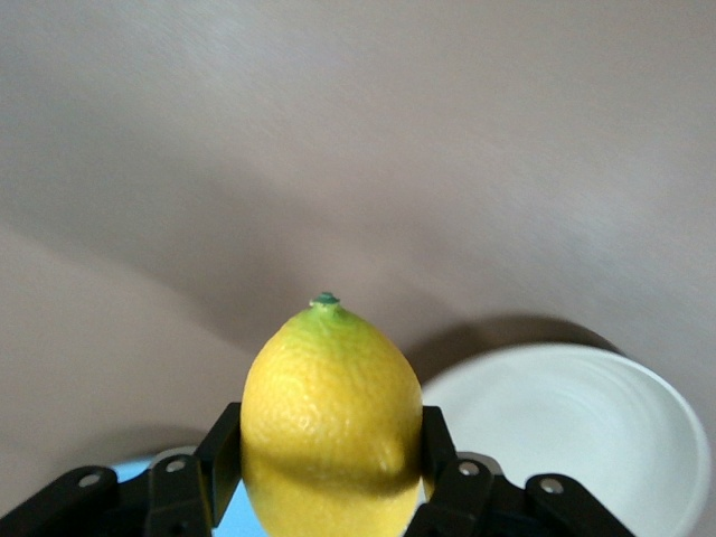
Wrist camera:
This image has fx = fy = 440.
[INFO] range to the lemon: 119 millimeters.
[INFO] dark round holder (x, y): Not in the image.
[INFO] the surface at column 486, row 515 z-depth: 93 millimeters.
